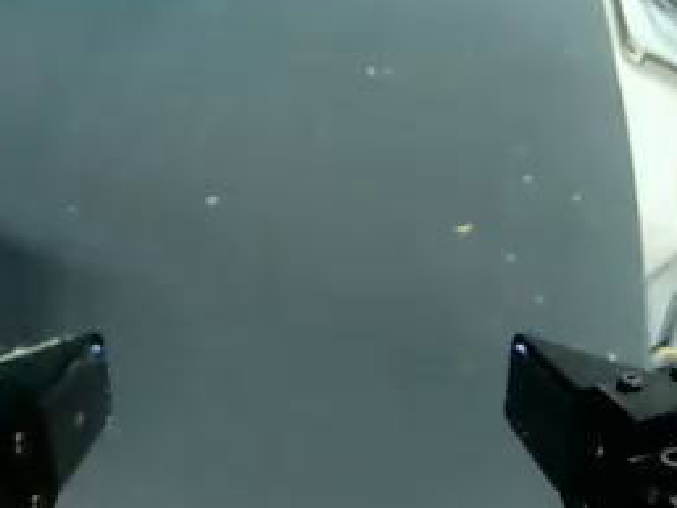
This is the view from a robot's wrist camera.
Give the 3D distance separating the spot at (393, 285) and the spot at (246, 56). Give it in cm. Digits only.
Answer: 20.7
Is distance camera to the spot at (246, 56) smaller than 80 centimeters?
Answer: yes
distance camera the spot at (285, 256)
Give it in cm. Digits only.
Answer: 33.5
